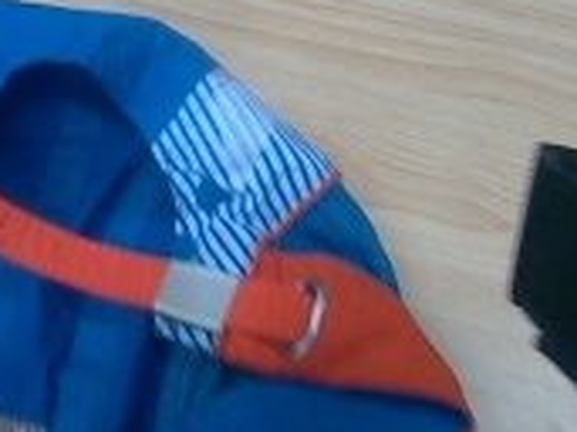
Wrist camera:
Estimate depth: the surface at (281, 75).
a. 16.2cm b. 26.8cm
b

Camera-to-surface at (187, 271) range?
a. 12.2cm b. 19.8cm
b

Which one is less deep in the scene, the surface at (369, 197) or the surface at (288, 399)?
a. the surface at (288, 399) b. the surface at (369, 197)
a

Checking: how far is the surface at (251, 133) from the surface at (369, 197)?
a. 8.8cm b. 5.6cm c. 3.5cm
b

At what distance from the camera does the surface at (8, 207) appear?
a. 20.1cm b. 36.8cm
a

how far apart the surface at (187, 271) and the surface at (281, 75)
a. 18.9cm b. 10.0cm
b

Would you say the surface at (99, 318) sits under 10cm away from the camera?
a. No b. Yes
a

